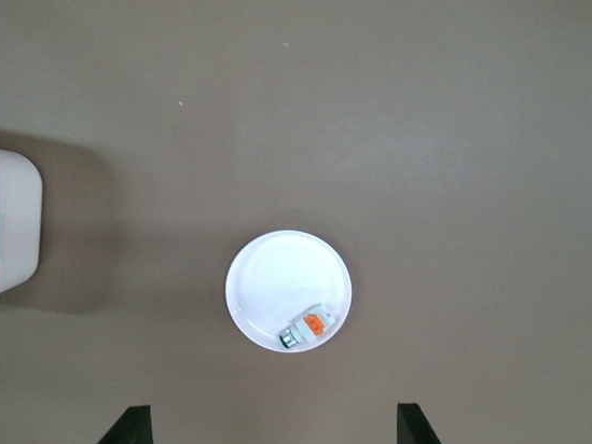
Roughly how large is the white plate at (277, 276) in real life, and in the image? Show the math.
Real size ≈ 18.6 cm
Edges: (225, 292), (352, 292)
Apparent size = 352 − 225 = 127 px
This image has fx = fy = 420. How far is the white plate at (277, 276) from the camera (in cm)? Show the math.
Distance from the camera = focal length × real size / apparent size = 420 × 18.6 / 127 = 61.5 cm
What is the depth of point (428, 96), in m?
0.578
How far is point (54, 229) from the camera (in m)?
0.623
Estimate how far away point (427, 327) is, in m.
0.635
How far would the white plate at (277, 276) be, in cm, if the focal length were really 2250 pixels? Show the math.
Distance from the camera = focal length × real size / apparent size = 2250 × 18.6 / 127 = 329.5 cm
